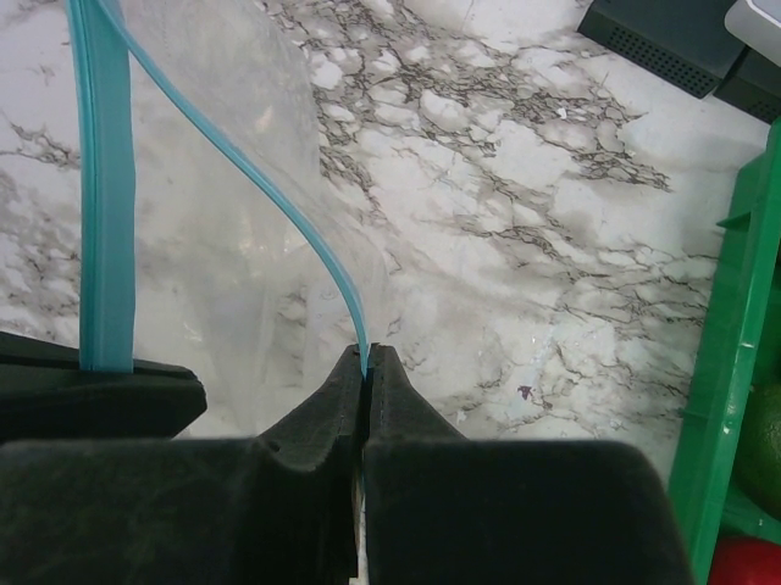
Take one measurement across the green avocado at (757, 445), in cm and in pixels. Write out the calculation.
True span ~ 6.5 cm
Endpoints: (757, 388), (757, 503)
Span in pixels = 503 - 388 = 115 px
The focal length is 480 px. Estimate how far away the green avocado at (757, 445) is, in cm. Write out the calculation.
Depth = focal length * true span / span in pixels = 480 * 6.5 / 115 = 27.1 cm
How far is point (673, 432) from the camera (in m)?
0.310
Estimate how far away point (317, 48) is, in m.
0.354
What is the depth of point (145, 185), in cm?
35.2
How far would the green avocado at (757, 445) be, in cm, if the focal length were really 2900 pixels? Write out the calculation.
Depth = focal length * true span / span in pixels = 2900 * 6.5 / 115 = 163.9 cm
